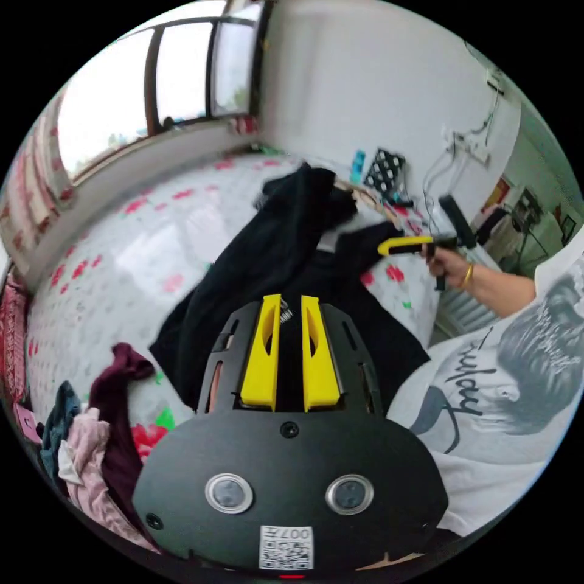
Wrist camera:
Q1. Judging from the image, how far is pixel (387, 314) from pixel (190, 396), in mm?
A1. 490 millimeters

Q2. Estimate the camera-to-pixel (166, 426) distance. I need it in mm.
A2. 218 millimeters

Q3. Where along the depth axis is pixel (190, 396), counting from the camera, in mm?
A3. 240 millimeters

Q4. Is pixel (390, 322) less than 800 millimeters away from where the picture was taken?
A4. yes

